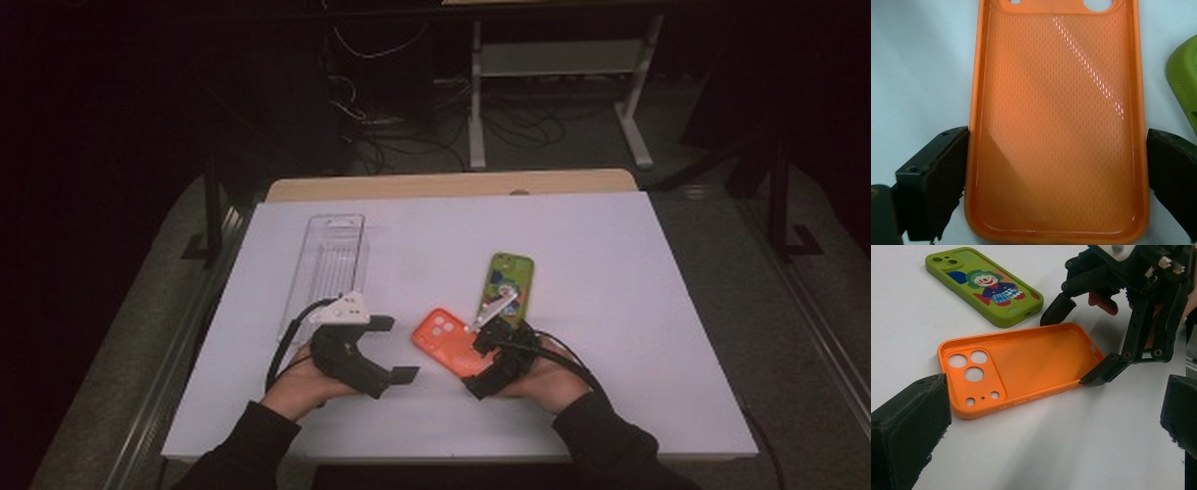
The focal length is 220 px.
Along the camera's viewing axis, pixel x=952, y=291 is 255 mm out.
Seen from the camera, of the orange phone case seen at x=1024, y=365 and pixel x=1170, y=278 the further one is the orange phone case seen at x=1024, y=365.
The green phone case seen at x=983, y=286 is at a depth of 254 mm.
Along the camera's viewing axis, pixel x=1170, y=299 is 157 mm out.
The vector from pixel x=1010, y=301 to the orange phone case seen at x=1024, y=365 has a length of 85 mm.
Checking pixel x=991, y=278 against pixel x=975, y=368, the one with less depth is pixel x=975, y=368.
The distance between the camera and pixel x=1010, y=301 comes out to 245 mm.
Pixel x=921, y=295 sits 241 mm from the camera.
